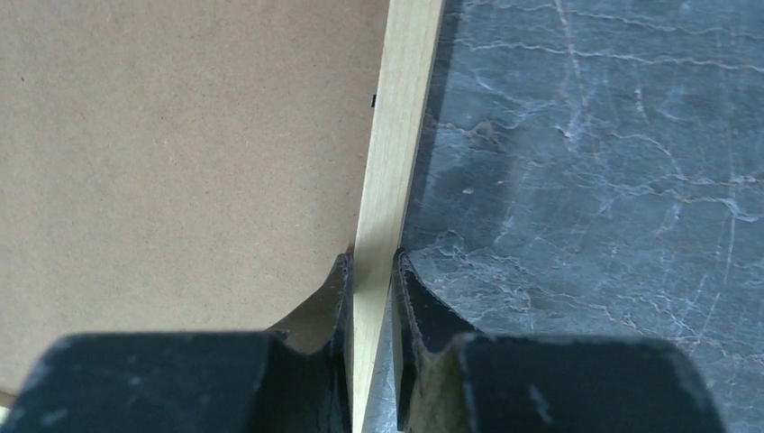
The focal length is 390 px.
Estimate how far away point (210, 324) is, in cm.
17.7
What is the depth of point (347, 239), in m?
0.150
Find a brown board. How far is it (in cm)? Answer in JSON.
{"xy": [186, 112], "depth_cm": 14.5}
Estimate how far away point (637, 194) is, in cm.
13.2
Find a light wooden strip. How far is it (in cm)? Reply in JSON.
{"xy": [412, 29], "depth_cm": 12.1}
